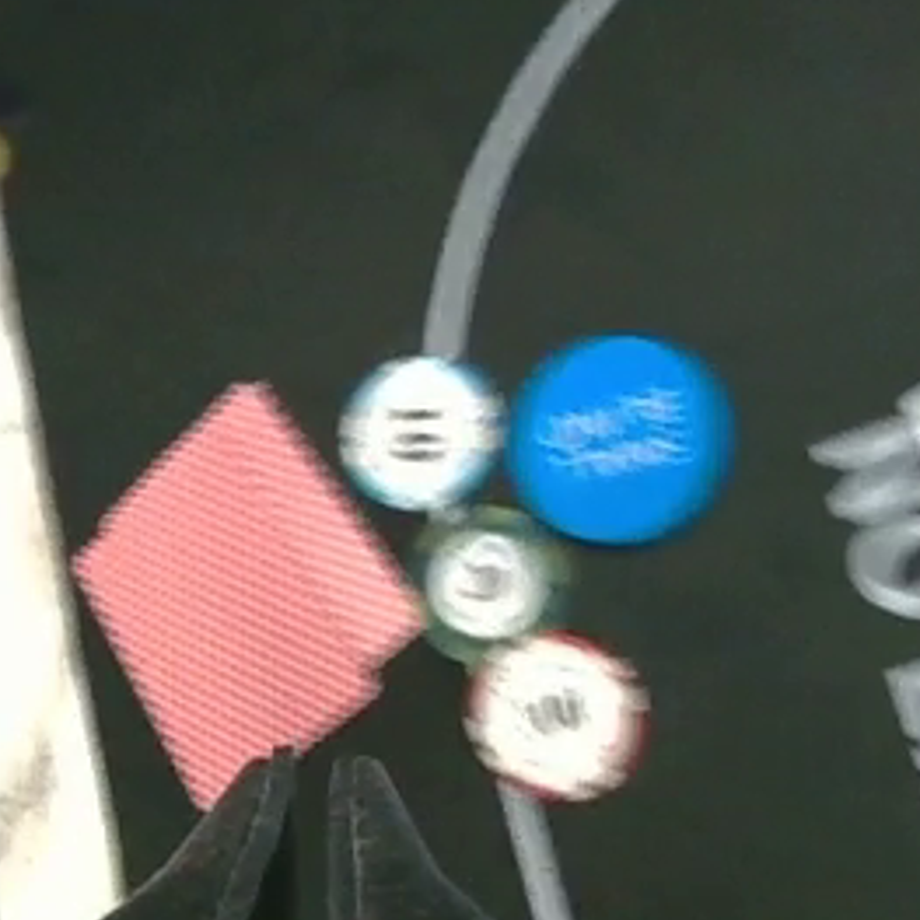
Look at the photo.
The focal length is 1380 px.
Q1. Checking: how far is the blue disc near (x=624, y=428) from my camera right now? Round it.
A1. Close to 13 in.

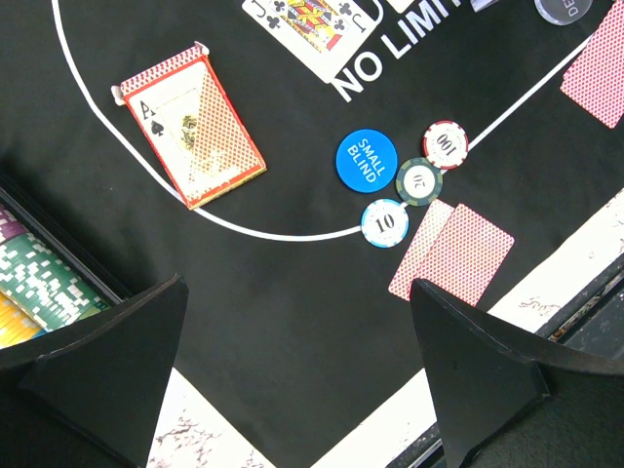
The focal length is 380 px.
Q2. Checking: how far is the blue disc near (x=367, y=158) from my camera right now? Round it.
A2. Close to 12 in.

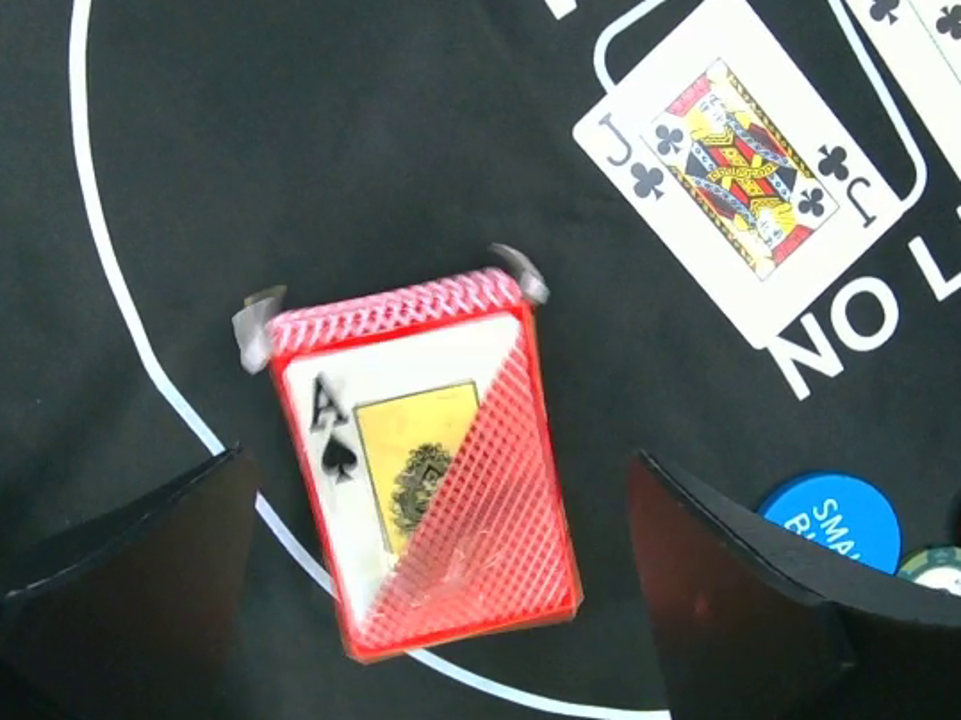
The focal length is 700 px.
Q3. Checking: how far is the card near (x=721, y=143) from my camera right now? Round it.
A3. Close to 8 in.

